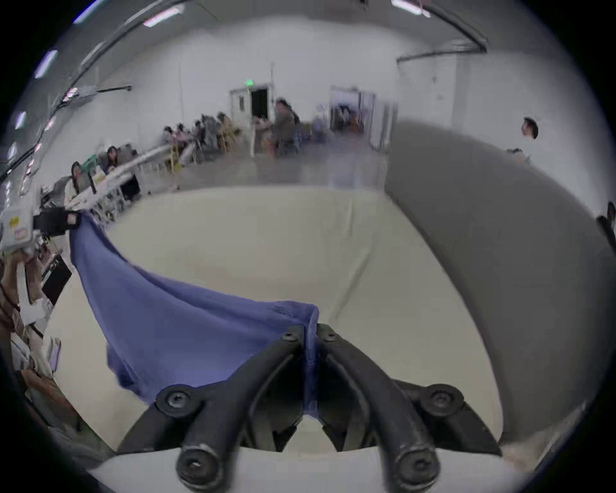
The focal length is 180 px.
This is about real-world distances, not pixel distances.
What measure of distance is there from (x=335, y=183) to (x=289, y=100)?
15.450 feet

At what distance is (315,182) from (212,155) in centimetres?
300.6

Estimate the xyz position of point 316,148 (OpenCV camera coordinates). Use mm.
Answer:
(256, -2915, 4917)

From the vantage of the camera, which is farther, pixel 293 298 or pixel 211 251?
pixel 211 251

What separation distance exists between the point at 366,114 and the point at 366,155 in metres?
2.679

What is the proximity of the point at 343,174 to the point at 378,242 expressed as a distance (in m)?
2.759

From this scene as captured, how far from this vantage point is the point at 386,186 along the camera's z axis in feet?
3.677

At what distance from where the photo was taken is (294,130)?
10.918ft

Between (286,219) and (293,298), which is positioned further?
(286,219)

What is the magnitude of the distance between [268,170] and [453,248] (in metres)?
3.215

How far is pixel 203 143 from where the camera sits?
3.433 metres

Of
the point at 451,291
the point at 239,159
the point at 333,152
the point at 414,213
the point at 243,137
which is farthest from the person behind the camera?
the point at 243,137

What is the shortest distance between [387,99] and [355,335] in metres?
7.825

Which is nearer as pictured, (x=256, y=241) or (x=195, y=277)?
(x=195, y=277)

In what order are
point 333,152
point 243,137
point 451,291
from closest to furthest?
1. point 451,291
2. point 333,152
3. point 243,137

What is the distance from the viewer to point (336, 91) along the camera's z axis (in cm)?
492.7

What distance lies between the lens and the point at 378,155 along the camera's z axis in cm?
495.8

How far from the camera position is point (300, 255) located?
0.655 meters

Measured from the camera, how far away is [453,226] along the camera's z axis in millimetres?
546

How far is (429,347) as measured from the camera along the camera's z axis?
15.07 inches

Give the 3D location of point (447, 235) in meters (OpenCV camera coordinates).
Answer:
(0.548, -0.044, 0.582)

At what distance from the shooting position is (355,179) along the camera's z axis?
117.72 inches

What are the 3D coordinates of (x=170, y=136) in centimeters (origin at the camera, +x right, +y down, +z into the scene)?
(-334.9, -266.8, 305.6)
